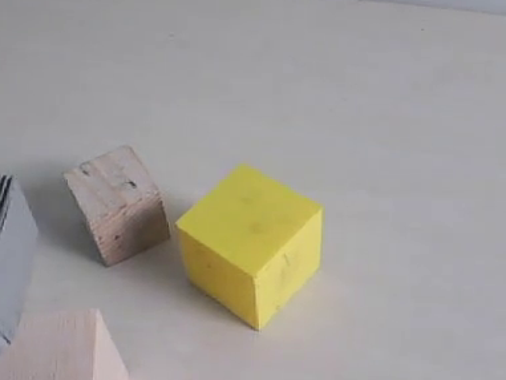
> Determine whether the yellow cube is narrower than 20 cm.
yes
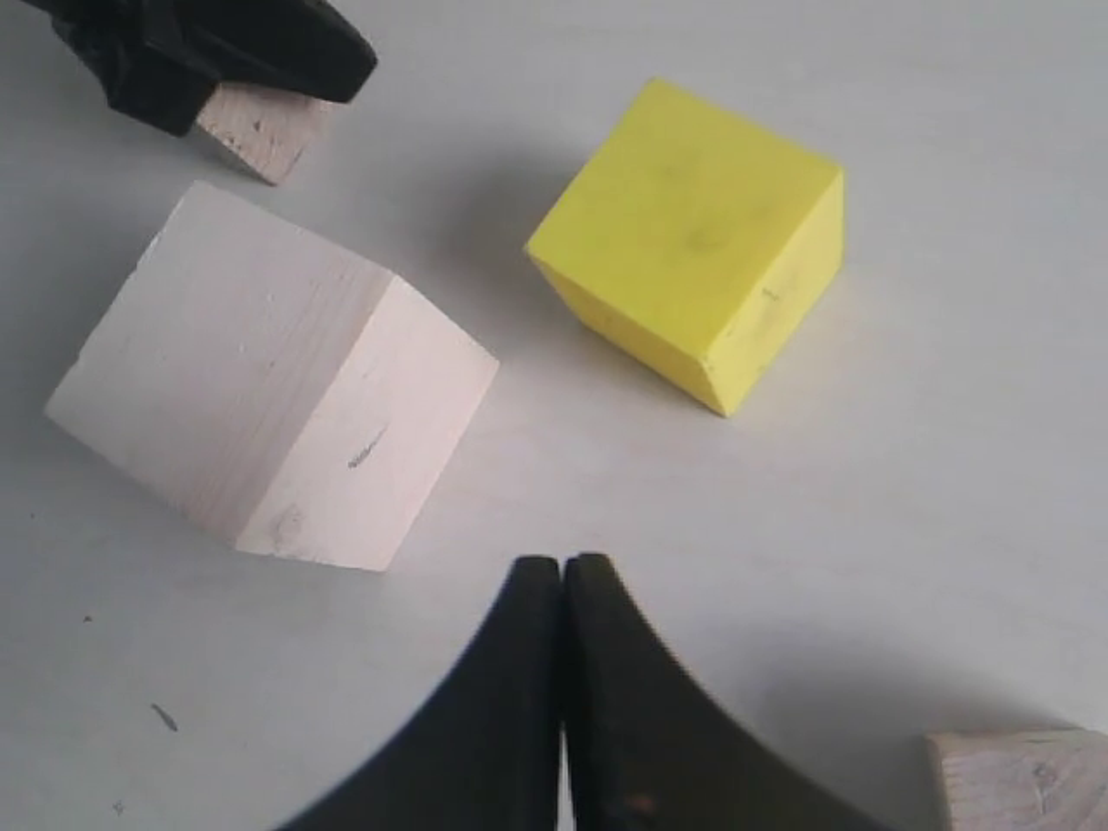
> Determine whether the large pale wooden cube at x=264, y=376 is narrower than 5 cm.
no
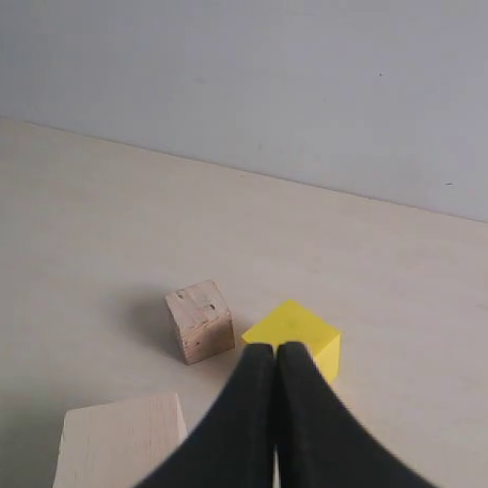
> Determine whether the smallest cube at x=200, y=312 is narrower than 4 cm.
no
